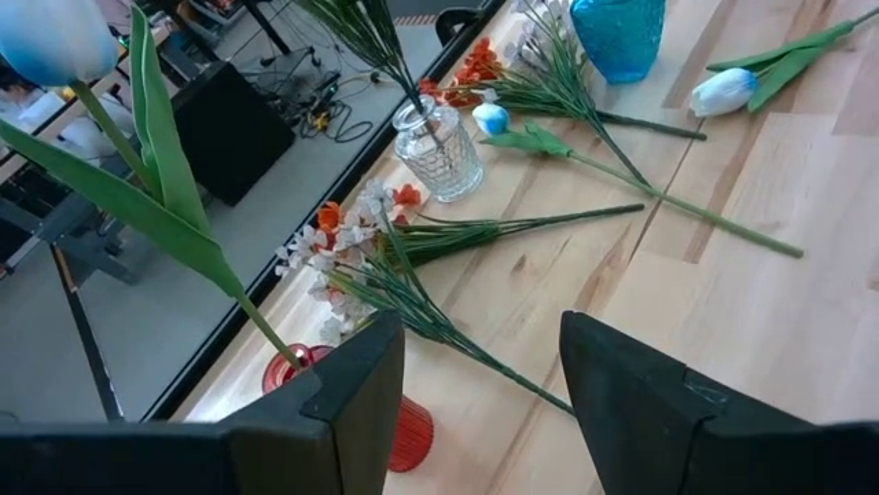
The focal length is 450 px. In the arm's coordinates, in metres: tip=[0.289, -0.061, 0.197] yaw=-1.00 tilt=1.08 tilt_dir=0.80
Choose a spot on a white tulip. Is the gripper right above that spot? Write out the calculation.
White tulip: at (56, 40)
Where the gripper would land: (606, 494)
Offset right in the picture ≈ -0.110 m
Offset up in the picture ≈ 0.086 m
Picture right, in the arm's axes = (cos(yaw), sin(yaw)) = (cos(-1.00), sin(-1.00)) = (0.540, -0.841)
Picture up, in the arm's axes = (-sin(yaw), cos(yaw)) = (0.841, 0.540)
Move = offset right * picture right + offset up * picture up = -0.110 * (0.540, -0.841) + 0.086 * (0.841, 0.540) = (0.013, 0.139) m
New position = tip + move = (0.289, -0.061) + (0.013, 0.139) = (0.302, 0.078) m
Distance to move = sqrt(0.013^2 + 0.139^2) = 0.140 m
Lined up (within 0.02 m)? 0.140 >= 0.02, so no
